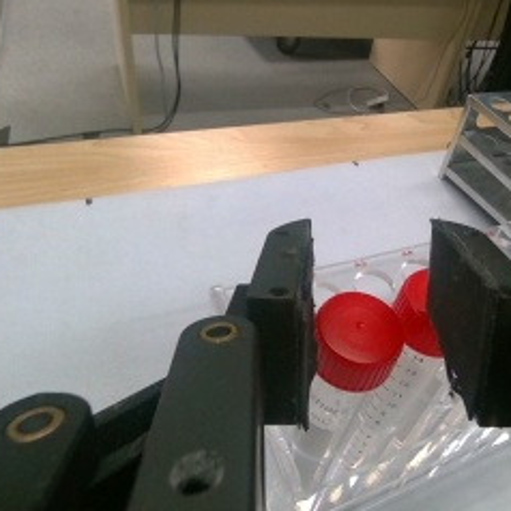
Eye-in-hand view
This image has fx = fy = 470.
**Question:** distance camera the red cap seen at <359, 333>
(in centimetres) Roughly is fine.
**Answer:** ~9 cm

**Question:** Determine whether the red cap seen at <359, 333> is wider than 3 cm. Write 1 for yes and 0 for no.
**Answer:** 0

